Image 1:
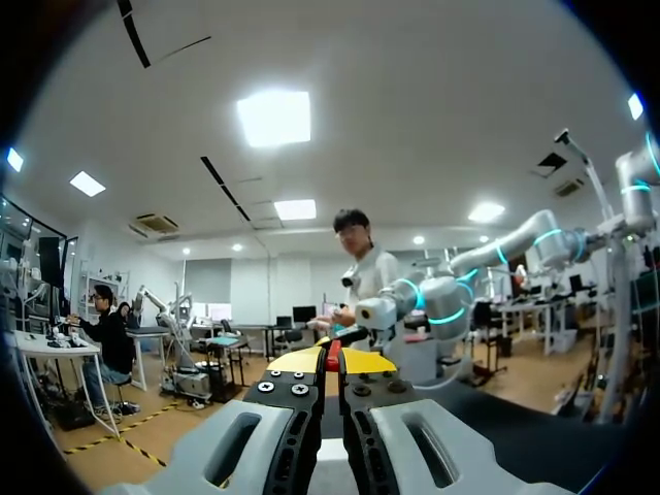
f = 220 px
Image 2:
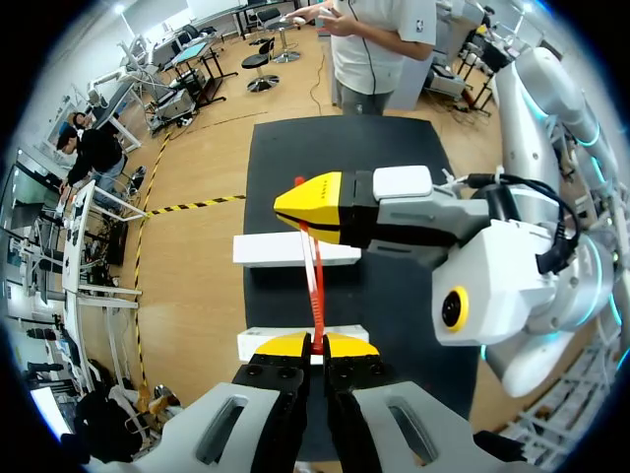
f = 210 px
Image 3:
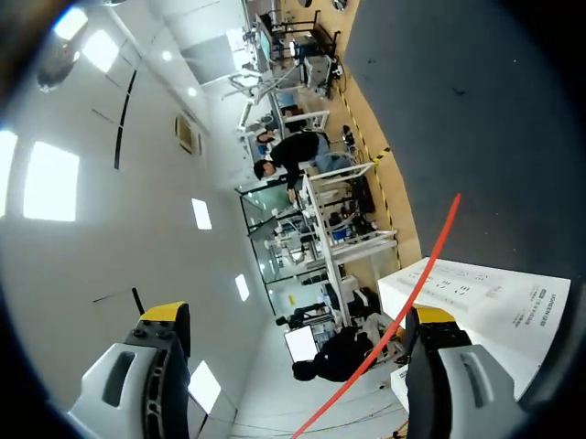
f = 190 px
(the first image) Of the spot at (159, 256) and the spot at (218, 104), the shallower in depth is the spot at (218, 104).
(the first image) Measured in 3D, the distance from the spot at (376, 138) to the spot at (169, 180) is 251 cm.
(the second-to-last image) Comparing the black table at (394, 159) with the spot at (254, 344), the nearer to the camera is the spot at (254, 344).
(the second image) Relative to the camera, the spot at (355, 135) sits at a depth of 63 cm.
